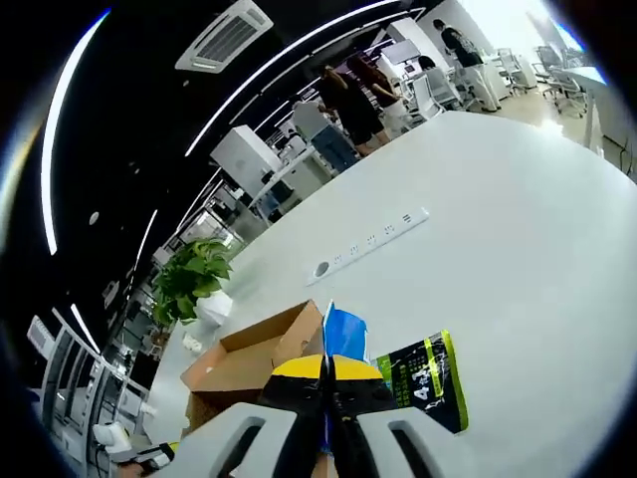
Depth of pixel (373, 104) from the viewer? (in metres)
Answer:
2.133 m.
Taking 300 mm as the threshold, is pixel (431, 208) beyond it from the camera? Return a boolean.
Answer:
True
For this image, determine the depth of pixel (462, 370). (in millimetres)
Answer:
162 mm.
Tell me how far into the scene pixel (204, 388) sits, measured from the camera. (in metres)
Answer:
0.282 m.
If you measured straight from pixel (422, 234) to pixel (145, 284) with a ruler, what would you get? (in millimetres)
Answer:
7016 mm.
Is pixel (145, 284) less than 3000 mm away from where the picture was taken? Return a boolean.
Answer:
False
